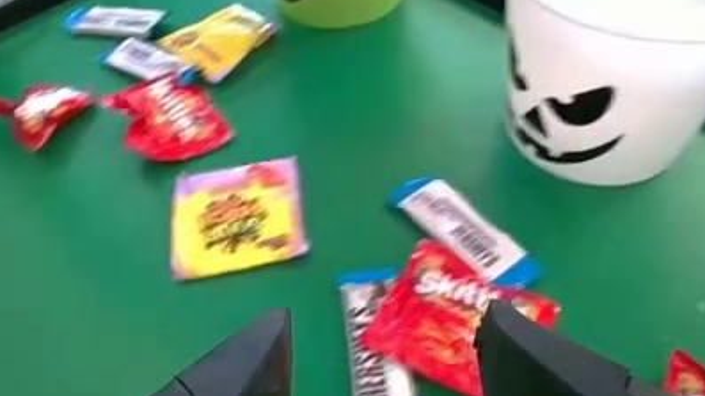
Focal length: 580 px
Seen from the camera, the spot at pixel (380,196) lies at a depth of 35.8 cm.
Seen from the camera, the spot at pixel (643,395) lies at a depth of 6.9 cm.
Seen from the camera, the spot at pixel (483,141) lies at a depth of 38.3 cm.
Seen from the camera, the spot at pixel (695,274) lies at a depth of 30.9 cm.
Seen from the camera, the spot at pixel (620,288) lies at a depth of 30.6 cm.
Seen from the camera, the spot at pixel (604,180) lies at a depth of 34.8 cm.
